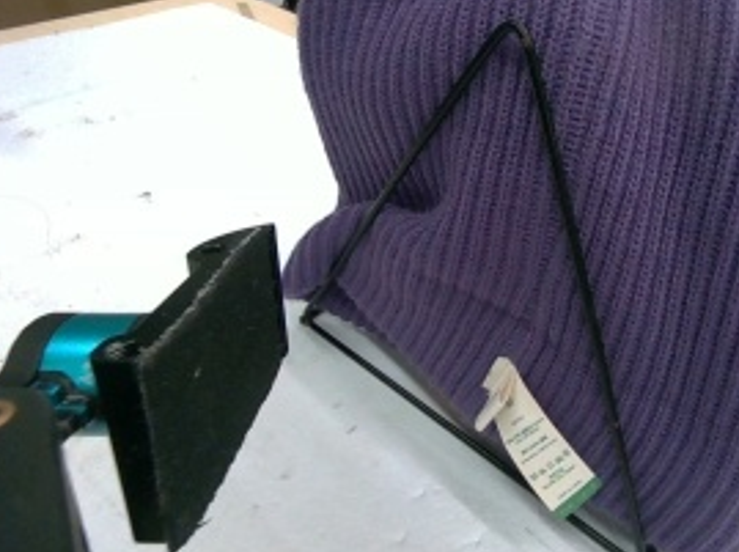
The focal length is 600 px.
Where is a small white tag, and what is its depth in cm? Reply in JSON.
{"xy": [564, 481], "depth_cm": 20.8}
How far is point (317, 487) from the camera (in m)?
0.238
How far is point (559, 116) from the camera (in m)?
0.170
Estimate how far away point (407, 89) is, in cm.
19.6
